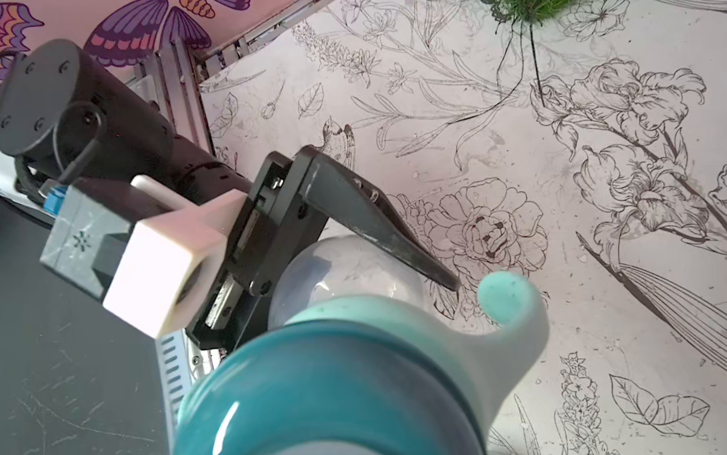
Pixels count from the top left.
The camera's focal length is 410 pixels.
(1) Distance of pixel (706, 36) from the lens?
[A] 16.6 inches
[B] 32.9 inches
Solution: A
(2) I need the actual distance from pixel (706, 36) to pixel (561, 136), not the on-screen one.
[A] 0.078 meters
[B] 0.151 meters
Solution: B
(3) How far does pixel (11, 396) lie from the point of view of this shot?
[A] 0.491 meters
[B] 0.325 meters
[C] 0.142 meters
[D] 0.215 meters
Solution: A
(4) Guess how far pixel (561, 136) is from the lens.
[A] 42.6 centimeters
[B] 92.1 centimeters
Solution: A
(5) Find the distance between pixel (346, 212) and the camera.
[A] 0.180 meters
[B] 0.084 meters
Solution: A
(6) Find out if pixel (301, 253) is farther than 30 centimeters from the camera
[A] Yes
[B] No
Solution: B
